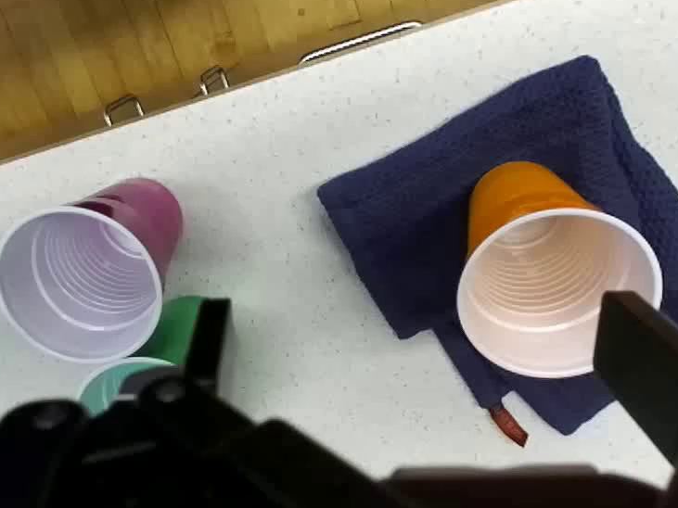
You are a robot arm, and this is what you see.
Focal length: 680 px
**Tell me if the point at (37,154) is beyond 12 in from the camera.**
Yes

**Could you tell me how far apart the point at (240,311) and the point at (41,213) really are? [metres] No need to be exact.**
Approx. 0.19 m

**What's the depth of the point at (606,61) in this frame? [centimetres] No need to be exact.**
Approx. 43 cm

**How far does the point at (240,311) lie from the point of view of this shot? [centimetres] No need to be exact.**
Approx. 49 cm

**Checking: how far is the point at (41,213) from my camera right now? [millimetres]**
Approx. 328 mm

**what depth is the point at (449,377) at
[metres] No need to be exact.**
Approx. 0.50 m

